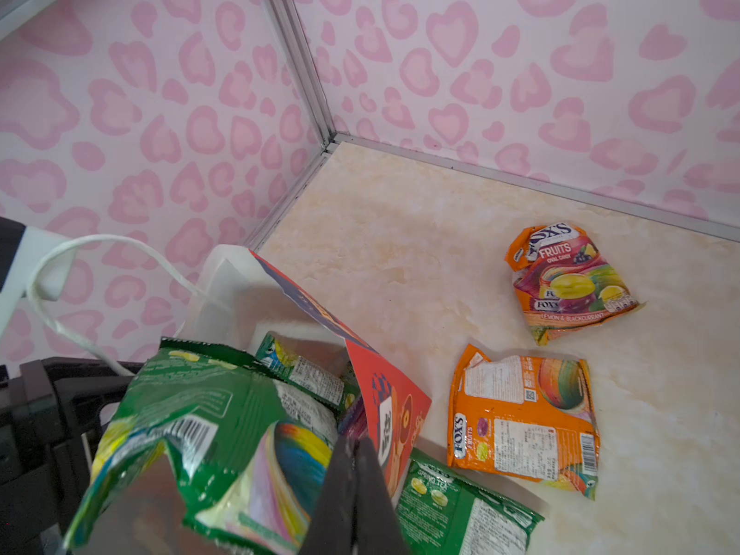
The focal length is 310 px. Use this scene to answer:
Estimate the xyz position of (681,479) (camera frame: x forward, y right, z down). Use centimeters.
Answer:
(32.0, 30.1, 18.4)

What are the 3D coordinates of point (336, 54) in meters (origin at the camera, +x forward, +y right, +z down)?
(0.565, -0.063, -0.380)

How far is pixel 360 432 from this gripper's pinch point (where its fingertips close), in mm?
122

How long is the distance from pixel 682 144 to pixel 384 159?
421 mm

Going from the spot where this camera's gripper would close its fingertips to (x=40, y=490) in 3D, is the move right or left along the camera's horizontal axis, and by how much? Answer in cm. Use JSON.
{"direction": "left", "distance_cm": 13.6}

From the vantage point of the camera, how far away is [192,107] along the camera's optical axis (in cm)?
48.0

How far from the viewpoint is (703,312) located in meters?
0.39

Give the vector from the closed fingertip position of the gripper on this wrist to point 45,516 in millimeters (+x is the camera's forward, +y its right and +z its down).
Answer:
(32, -136, 47)

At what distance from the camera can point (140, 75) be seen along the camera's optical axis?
0.41 meters

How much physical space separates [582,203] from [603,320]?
18.7cm

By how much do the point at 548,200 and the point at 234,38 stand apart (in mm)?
559

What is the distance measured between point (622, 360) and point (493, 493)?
0.21 m

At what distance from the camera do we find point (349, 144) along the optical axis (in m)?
0.67

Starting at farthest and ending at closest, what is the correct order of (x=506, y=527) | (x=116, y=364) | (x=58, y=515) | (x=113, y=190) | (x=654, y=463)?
1. (x=113, y=190)
2. (x=654, y=463)
3. (x=506, y=527)
4. (x=116, y=364)
5. (x=58, y=515)

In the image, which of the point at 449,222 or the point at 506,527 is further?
the point at 449,222

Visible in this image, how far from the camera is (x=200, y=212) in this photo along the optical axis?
1.814 feet

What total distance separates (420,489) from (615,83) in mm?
496

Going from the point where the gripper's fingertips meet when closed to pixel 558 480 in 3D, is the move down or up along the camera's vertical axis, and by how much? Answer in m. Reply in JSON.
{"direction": "down", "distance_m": 0.139}

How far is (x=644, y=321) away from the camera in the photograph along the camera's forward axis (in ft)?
1.29

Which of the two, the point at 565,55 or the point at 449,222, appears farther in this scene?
the point at 449,222

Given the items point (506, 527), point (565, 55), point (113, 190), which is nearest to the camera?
point (506, 527)

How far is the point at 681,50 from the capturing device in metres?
0.34

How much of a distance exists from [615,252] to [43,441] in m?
0.58

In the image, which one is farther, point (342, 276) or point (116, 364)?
point (342, 276)

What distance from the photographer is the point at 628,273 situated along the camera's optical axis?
0.42 metres

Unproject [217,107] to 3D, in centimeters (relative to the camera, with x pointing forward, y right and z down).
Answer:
(51.3, -26.1, -27.0)

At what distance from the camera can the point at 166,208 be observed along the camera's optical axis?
1.649 ft
